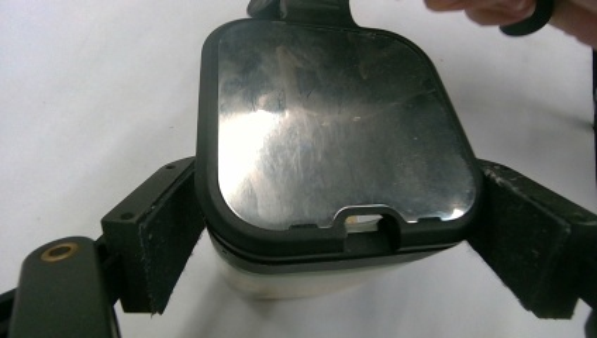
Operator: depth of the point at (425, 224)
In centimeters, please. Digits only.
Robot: 7.1
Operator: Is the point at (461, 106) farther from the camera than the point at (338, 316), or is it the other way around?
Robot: point at (461, 106)
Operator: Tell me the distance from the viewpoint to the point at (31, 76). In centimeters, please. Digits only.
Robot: 17.1
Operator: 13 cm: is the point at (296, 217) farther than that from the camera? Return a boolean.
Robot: false
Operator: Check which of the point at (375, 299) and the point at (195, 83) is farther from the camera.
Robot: point at (195, 83)
